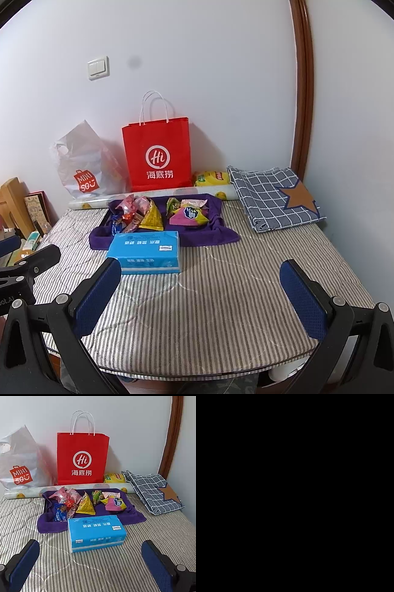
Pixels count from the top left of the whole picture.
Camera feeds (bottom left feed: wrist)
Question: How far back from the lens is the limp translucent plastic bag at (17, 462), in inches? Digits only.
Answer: 17.7

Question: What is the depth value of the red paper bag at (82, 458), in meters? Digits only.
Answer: 0.555

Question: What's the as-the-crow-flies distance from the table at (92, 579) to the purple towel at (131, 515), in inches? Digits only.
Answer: 10.1

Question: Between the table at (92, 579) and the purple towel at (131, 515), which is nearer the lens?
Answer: table

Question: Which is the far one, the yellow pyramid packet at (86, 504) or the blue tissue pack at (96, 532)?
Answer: yellow pyramid packet

